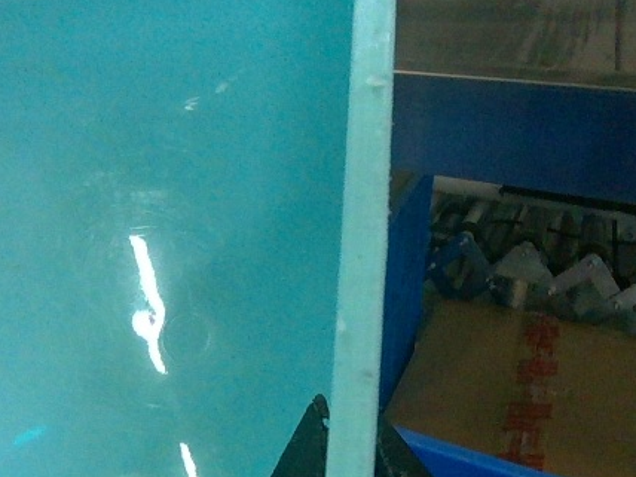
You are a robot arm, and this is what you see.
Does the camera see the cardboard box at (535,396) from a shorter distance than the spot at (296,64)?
no

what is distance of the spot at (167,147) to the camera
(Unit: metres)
0.170

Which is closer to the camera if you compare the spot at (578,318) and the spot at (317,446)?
spot at (317,446)

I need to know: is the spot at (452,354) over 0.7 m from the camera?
yes

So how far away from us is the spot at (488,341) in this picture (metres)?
1.008

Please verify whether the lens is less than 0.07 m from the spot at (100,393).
no

